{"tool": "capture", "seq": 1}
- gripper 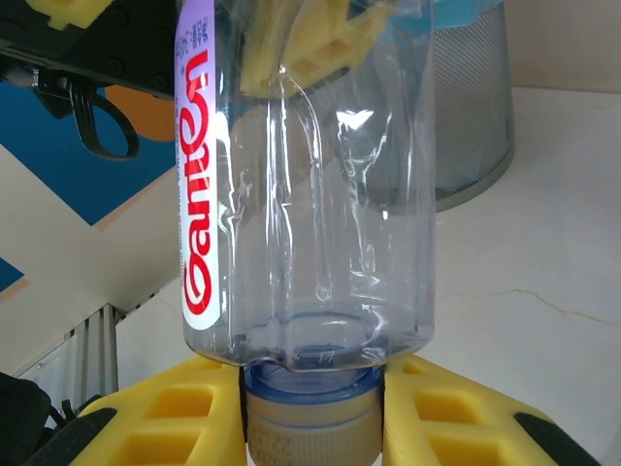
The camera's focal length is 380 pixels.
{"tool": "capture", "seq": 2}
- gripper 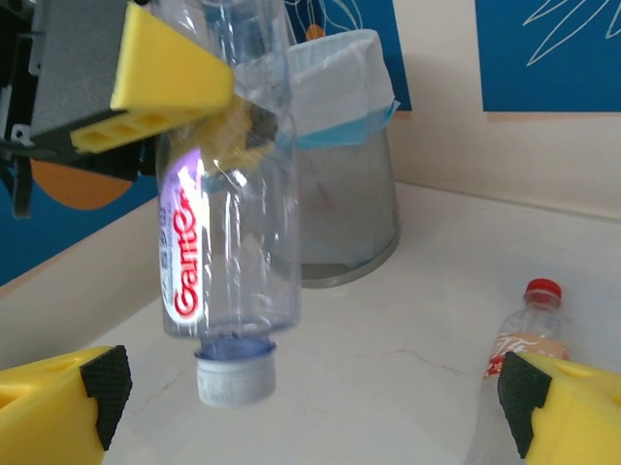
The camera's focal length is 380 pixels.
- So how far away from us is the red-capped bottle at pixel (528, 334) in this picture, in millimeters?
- Maybe 311 mm.
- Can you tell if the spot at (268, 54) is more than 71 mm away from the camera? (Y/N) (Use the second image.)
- Y.
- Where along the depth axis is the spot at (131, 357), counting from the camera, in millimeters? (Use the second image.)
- Somewhere near 539 mm.
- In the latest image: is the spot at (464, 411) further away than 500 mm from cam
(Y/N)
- N.
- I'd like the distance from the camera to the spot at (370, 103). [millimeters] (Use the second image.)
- 413 mm from the camera.
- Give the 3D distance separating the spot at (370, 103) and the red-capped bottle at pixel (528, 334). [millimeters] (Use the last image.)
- It comes to 272 mm.
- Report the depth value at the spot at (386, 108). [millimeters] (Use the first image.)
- Roughly 71 mm.
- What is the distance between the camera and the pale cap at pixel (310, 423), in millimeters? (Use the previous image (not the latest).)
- Estimated at 70 mm.
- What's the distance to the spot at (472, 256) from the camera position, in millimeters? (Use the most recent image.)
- It's roughly 492 mm from the lens.
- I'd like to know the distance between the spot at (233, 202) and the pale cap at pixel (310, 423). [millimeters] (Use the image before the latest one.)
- 43 mm or so.
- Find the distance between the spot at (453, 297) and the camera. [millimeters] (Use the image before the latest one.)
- 357 mm.
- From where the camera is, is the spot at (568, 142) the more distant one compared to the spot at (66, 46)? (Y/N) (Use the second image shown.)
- Y.
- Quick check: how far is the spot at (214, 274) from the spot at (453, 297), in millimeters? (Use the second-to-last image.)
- I'd say 332 mm.
